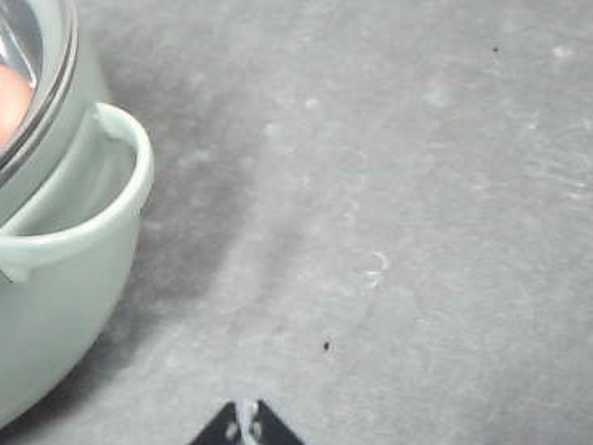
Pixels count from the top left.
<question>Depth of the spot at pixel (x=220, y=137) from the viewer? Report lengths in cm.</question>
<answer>42.8 cm</answer>
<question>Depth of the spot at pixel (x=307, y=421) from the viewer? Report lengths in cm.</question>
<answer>31.8 cm</answer>
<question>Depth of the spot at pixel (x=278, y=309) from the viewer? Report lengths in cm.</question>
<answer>35.5 cm</answer>
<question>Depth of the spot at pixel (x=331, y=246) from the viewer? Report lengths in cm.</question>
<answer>37.8 cm</answer>
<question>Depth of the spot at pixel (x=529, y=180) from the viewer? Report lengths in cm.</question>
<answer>40.4 cm</answer>
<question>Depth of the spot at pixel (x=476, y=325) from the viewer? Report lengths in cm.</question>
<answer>34.9 cm</answer>
